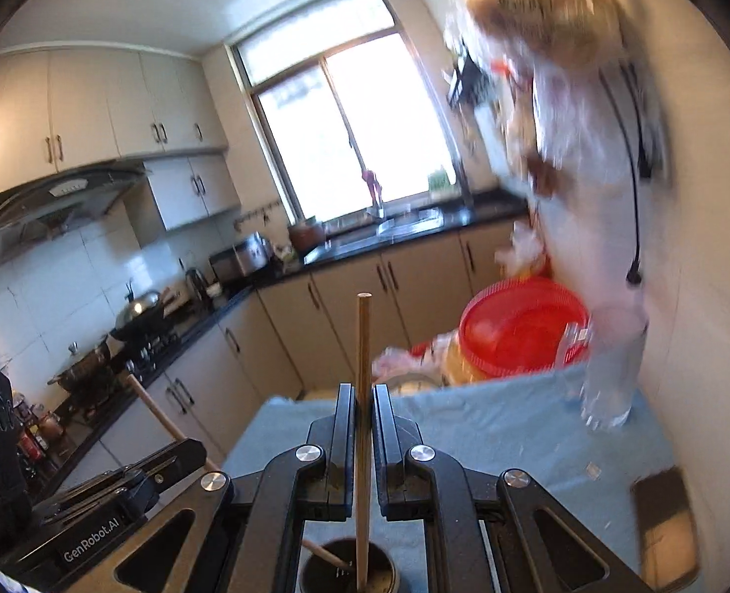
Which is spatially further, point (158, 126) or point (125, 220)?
point (125, 220)

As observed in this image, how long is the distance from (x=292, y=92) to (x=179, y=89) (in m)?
0.79

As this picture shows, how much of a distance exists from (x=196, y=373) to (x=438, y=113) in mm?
1850

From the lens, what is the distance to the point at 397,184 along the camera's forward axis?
5.989 feet

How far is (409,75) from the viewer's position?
1.52 metres

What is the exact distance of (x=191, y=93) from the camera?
4.829 ft

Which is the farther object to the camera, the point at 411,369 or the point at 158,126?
the point at 158,126

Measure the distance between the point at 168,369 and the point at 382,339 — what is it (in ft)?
3.42

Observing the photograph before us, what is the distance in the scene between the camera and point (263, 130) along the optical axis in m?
1.82

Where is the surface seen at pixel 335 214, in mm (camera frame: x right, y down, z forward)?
(-195, -557, 2020)

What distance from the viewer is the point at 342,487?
71 millimetres

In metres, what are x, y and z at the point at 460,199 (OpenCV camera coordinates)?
(0.571, -0.585, 1.690)

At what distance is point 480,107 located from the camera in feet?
3.98

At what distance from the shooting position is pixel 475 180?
159.9 centimetres

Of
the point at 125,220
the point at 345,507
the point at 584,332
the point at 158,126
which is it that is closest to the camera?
the point at 345,507

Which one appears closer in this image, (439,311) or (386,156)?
(439,311)

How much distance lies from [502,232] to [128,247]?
1.95 metres

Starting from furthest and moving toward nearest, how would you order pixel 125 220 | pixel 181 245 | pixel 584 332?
pixel 181 245, pixel 125 220, pixel 584 332

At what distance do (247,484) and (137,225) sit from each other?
6.165 feet

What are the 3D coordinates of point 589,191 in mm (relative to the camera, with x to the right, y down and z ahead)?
(535, -260, 550)

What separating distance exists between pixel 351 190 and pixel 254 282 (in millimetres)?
870

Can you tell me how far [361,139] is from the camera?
176.0 cm

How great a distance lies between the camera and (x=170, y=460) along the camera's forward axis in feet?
0.39
